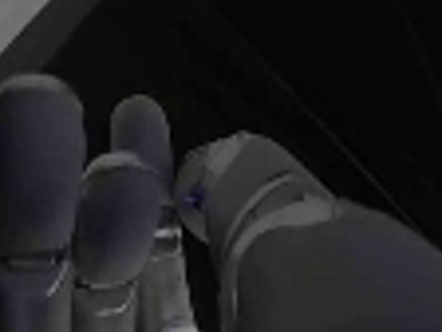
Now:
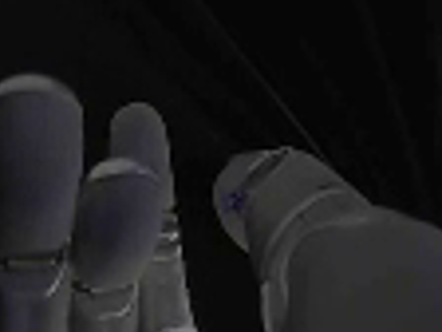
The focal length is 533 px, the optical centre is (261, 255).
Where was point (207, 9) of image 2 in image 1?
[271, 71]
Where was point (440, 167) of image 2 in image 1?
out of view
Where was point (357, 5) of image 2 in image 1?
[414, 48]
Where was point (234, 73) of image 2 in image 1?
[301, 129]
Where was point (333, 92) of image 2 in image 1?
[396, 136]
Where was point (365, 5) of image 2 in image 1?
[421, 47]
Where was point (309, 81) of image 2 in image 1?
[373, 128]
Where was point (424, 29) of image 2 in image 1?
out of view
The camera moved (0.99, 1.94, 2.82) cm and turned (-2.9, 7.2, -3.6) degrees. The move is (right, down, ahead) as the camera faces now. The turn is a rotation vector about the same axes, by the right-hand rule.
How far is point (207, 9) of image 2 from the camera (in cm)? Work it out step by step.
Same point in image 1: (271, 71)
Lens distortion: too large to triangulate
Depth ≈ 66.8 cm
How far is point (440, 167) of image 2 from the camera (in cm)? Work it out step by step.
Same point in image 1: out of view, so can't triangulate
Depth ≈ 103.6 cm
